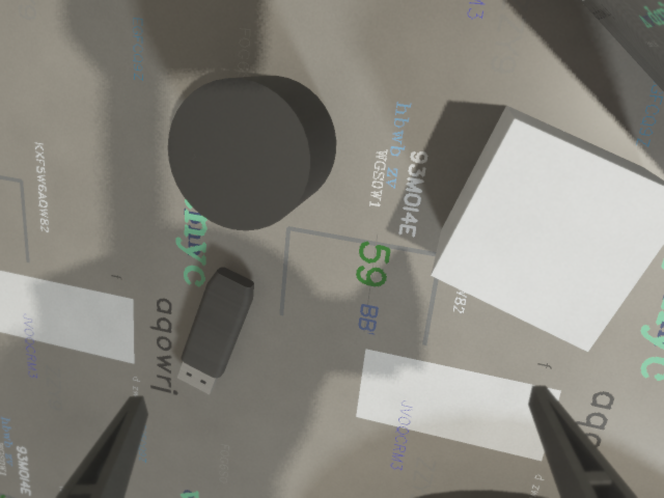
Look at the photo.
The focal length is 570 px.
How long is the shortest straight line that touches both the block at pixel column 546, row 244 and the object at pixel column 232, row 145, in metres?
0.040
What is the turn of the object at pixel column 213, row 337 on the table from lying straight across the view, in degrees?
67
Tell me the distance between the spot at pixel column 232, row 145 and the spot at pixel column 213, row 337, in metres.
0.080
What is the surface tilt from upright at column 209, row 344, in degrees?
90
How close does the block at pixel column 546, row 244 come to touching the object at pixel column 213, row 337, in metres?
0.068
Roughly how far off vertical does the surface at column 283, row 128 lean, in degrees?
90
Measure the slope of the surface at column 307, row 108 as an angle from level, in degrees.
90
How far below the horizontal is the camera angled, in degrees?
67
